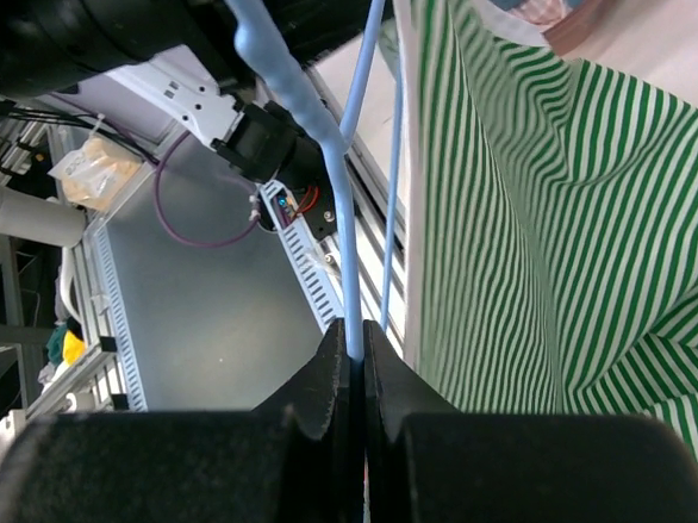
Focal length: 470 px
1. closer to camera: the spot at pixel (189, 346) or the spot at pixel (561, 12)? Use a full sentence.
Looking at the spot at pixel (189, 346) and the spot at pixel (561, 12), what sits nearer the lens is the spot at pixel (561, 12).
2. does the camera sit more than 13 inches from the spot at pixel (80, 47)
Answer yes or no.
no
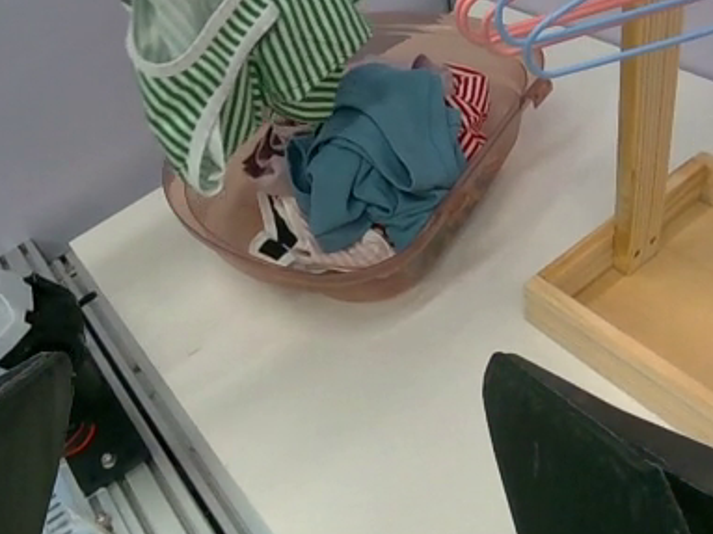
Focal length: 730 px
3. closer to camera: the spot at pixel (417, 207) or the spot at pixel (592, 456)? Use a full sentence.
Looking at the spot at pixel (417, 207) and the spot at pixel (592, 456), what sits nearer the lens is the spot at pixel (592, 456).
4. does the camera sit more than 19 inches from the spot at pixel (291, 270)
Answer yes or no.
yes
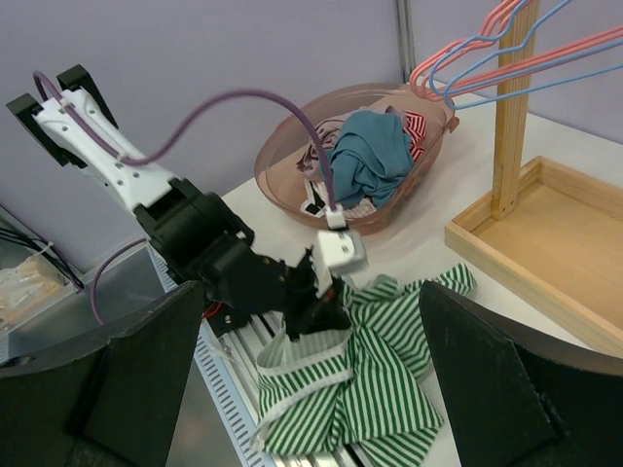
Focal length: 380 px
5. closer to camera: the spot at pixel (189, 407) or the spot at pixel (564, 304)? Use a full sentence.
Looking at the spot at pixel (189, 407) and the spot at pixel (564, 304), what sits nearer the lens is the spot at pixel (564, 304).
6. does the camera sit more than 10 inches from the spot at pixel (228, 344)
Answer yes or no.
yes
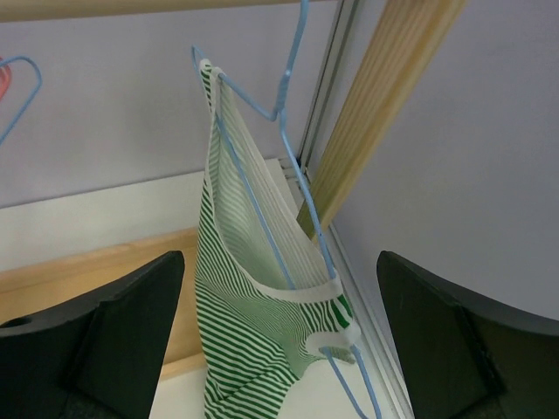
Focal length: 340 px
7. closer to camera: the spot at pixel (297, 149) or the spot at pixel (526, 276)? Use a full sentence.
Looking at the spot at pixel (297, 149) and the spot at pixel (526, 276), what sits nearer the lens is the spot at pixel (526, 276).
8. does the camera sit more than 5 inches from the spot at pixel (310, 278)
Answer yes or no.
yes
